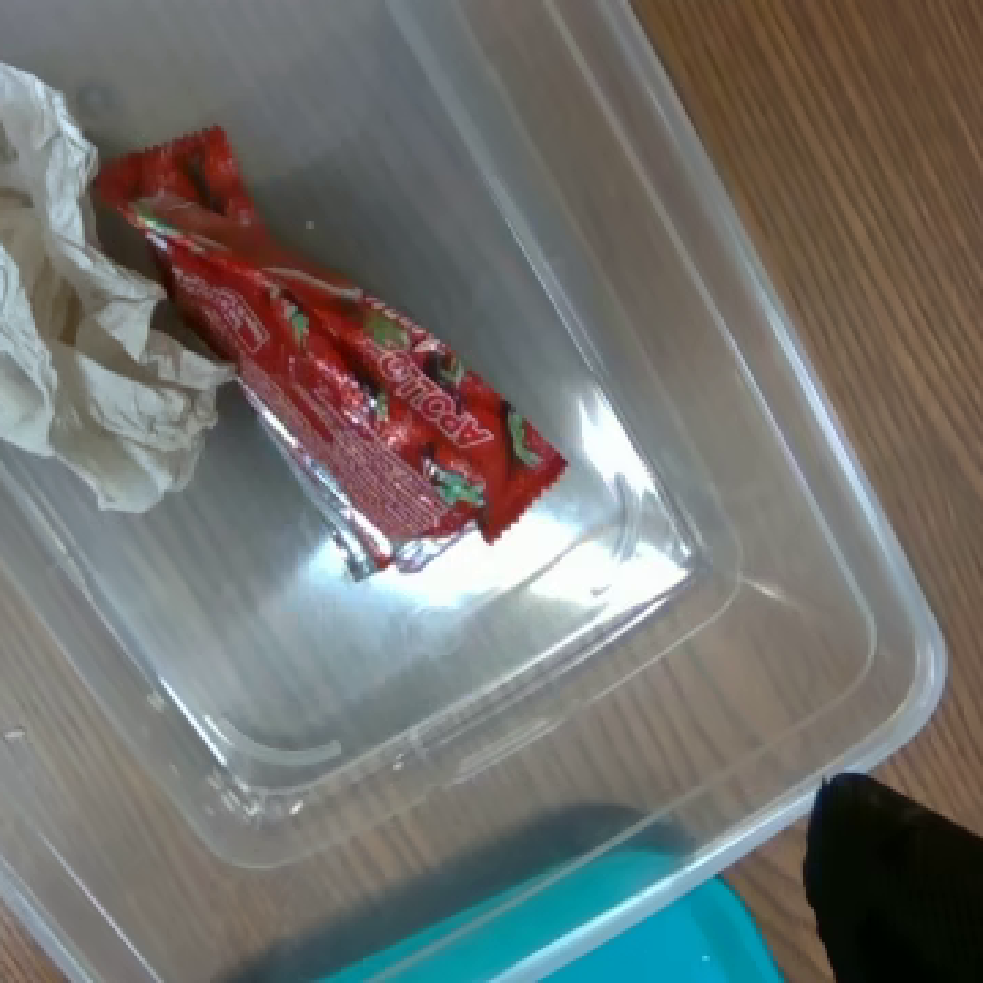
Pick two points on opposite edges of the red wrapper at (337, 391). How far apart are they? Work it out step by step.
Actual span ≈ 13.0 cm
Edges: (111, 165), (474, 528)
Span in the image = √((474 − 111)² + (528 − 165)²) = 513 px
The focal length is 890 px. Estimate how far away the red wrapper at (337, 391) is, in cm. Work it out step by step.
Depth = focal length × actual span / span in the image = 890 × 13.0 / 513 = 22.6 cm
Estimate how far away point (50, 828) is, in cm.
28.7
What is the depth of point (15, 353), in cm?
21.3
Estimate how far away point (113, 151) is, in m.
0.251
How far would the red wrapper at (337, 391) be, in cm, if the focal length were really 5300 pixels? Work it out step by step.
Depth = focal length × actual span / span in the image = 5300 × 13.0 / 513 = 134.3 cm
